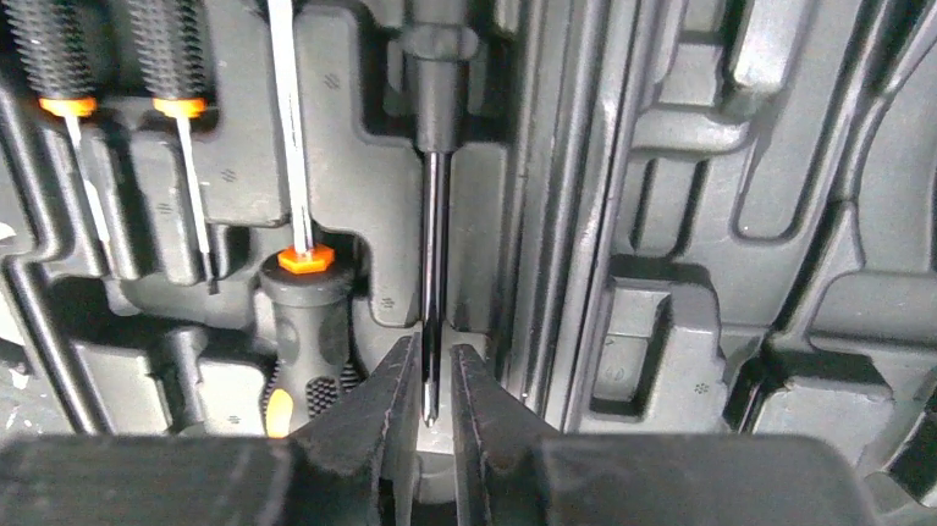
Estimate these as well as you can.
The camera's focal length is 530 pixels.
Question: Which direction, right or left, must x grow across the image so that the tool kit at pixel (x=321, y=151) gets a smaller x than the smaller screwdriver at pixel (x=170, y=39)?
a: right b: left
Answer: b

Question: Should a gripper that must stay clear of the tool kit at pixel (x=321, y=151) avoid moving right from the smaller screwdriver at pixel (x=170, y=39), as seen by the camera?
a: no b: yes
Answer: b

